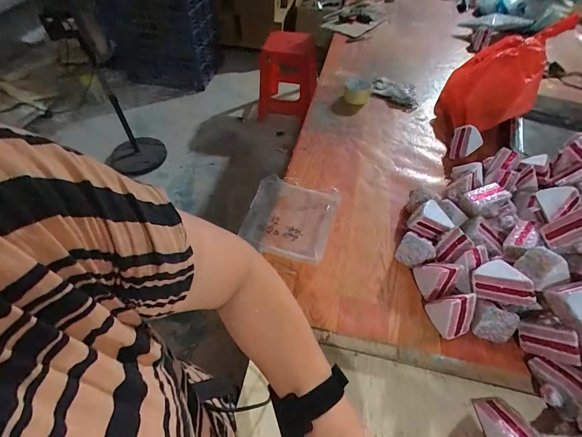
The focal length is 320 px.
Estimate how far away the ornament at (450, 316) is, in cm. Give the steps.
Edges: (424, 307), (475, 307)
Real span ≈ 8.6 cm
Span in the image = 475 − 424 = 51 px
Depth = focal length × real span ÷ span in the image = 320 × 8.6 ÷ 51 = 54.0 cm
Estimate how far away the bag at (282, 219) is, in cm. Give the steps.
Edges: (248, 211), (330, 230)
Real span ≈ 18.3 cm
Span in the image = √((330 − 248)² + (230 − 211)²) = 84 px
Depth = focal length × real span ÷ span in the image = 320 × 18.3 ÷ 84 = 69.7 cm
